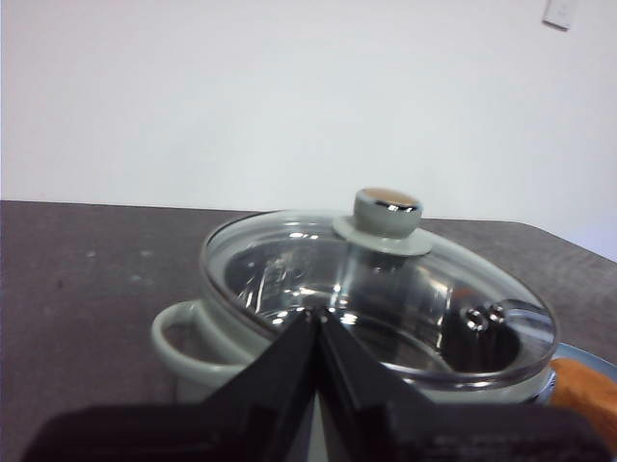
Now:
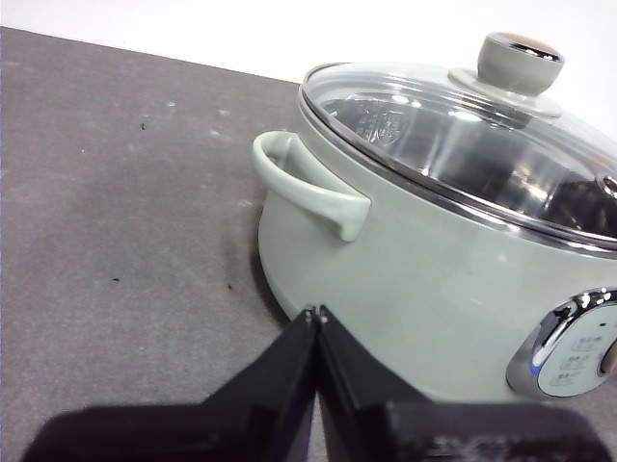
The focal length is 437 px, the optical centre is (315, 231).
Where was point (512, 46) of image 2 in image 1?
[375, 204]
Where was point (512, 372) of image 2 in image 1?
out of view
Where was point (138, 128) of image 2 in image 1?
[55, 287]
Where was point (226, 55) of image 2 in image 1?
[147, 193]
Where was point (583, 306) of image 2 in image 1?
hidden
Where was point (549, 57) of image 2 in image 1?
[409, 208]
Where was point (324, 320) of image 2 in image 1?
on the gripper
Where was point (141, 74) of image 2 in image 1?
[60, 226]
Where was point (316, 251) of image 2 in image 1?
hidden
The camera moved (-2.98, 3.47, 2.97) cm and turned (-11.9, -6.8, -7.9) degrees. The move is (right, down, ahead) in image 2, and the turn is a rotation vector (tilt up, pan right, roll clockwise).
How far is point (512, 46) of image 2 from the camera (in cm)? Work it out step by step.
Same point in image 1: (375, 204)
Lens distortion: small
Corrected for the turn = (375, 204) rotated by (11.9, 6.8, 7.9) degrees = (442, 122)
Parallax in y = 122 - 46 = 76 px
Pixels from centre = 122 - 231 = -109 px
Depth = (focal length × move down - pixels from centre × move ahead) / parallax = (437 × 3.47 - (-109) × 2.97) / 76 = (1516.39 - (-323.73)) / 76 = 1840.12 / 76 = 24.2 cm
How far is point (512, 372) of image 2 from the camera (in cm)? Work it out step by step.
Same point in image 1: out of view, so can't triangulate
Estimated depth ≈ 21.7 cm
